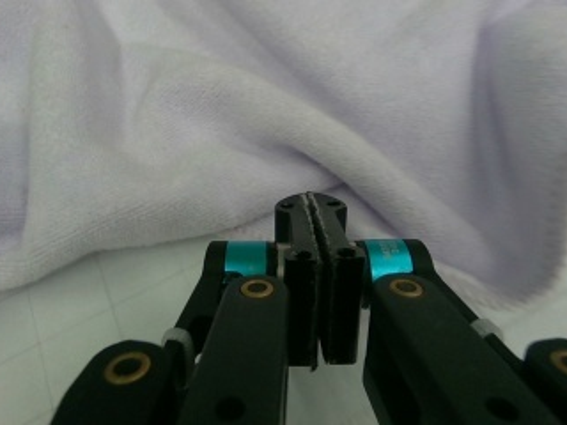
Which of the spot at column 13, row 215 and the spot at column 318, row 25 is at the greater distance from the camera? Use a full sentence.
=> Of the pair the spot at column 13, row 215 and the spot at column 318, row 25, the one farther out is the spot at column 318, row 25.
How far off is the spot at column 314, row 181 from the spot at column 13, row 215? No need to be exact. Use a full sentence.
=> A string stretched from the spot at column 13, row 215 to the spot at column 314, row 181 would measure 91 millimeters.
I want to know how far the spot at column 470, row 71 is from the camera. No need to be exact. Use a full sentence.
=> The spot at column 470, row 71 sits 144 millimeters from the camera.
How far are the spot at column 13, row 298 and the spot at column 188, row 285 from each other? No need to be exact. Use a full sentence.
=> The estimated distance from the spot at column 188, row 285 to the spot at column 13, row 298 is 57 millimeters.
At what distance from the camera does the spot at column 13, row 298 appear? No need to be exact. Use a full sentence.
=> The spot at column 13, row 298 sits 117 millimeters from the camera.
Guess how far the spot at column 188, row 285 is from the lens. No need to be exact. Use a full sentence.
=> The scene depth at the spot at column 188, row 285 is 116 millimeters.
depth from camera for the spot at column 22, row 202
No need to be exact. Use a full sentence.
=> The scene depth at the spot at column 22, row 202 is 112 millimeters.
